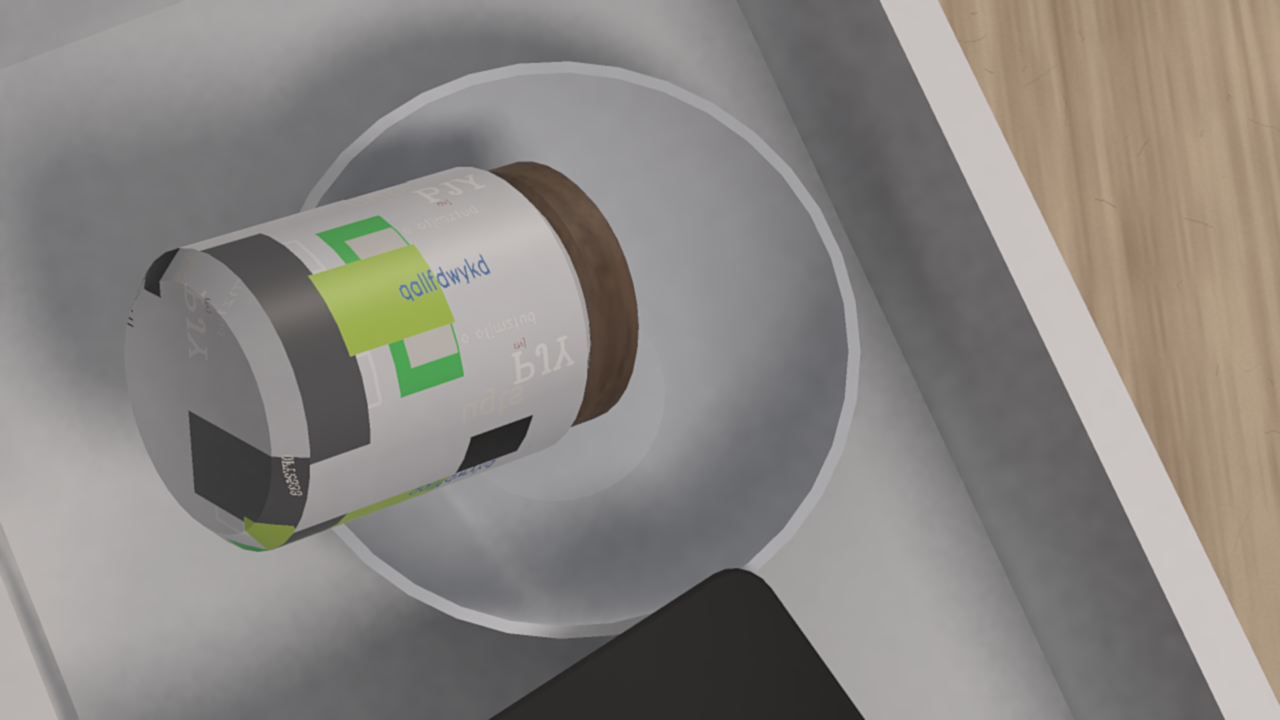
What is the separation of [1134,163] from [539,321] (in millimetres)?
212

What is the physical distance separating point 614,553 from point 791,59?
0.14 meters

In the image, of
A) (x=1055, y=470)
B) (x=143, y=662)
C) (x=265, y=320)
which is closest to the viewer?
(x=265, y=320)

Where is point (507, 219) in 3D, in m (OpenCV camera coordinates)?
(-0.031, -0.033, 0.704)

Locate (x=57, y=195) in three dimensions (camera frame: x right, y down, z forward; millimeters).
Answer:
(-154, -43, 801)

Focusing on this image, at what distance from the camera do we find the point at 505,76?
763 millimetres

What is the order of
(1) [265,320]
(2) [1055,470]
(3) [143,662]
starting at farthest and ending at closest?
(3) [143,662]
(2) [1055,470]
(1) [265,320]

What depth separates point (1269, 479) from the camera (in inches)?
31.97

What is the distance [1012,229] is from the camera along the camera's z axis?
697 millimetres

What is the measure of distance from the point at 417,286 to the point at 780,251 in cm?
12.9

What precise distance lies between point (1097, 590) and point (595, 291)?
0.14m

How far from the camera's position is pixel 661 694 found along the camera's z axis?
71.0 centimetres

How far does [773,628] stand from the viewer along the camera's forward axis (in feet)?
2.38

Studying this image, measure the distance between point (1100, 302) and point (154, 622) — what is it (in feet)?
0.87

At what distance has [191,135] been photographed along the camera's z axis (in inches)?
31.81

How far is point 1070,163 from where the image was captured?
0.83 m

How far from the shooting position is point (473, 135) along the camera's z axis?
77.9cm

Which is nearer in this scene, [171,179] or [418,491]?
[418,491]

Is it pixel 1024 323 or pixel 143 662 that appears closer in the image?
pixel 1024 323

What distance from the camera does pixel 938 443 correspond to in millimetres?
804

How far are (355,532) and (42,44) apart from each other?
0.554 feet

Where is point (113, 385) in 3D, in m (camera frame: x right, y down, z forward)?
(-0.137, 0.007, 0.789)
